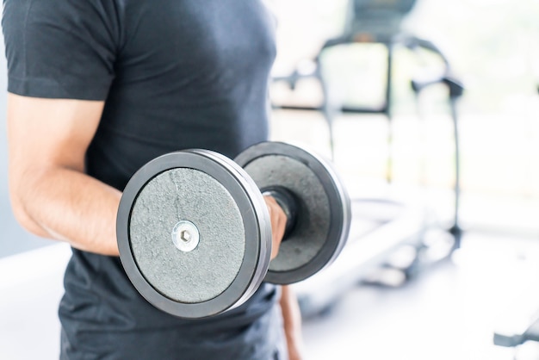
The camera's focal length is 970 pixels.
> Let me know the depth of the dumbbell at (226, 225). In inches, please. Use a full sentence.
The distance between the lens and the dumbbell at (226, 225) is 42.2 inches.
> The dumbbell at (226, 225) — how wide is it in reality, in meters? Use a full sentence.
Measured across, the dumbbell at (226, 225) comes to 0.171 meters.
